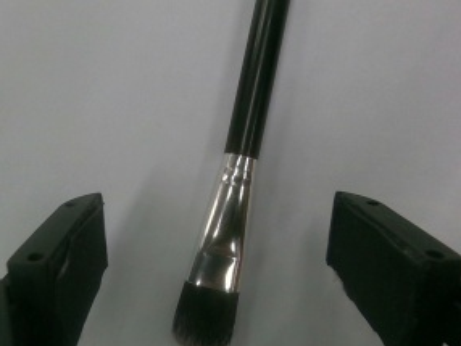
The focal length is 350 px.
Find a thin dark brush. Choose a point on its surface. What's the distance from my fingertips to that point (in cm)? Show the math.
Where the fingertips would meet: pixel (216, 213), depth ≈ 11.2 cm
Thin dark brush: pixel (205, 308), depth ≈ 11.5 cm
Forward = object depth - fingertip depth = 11.5 - 11.2 = 0.3 cm
Right of the fingertips ≈ -0.3 cm
Down from the fingertips ≈ 3.1 cm
Straight-line distance = √(forward² + right² + down²) = √(0.3² + (-0.3)² + 3.1²) = 3.1 cm
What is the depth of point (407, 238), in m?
0.070
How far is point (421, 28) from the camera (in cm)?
12.6
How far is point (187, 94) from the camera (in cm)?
12.8
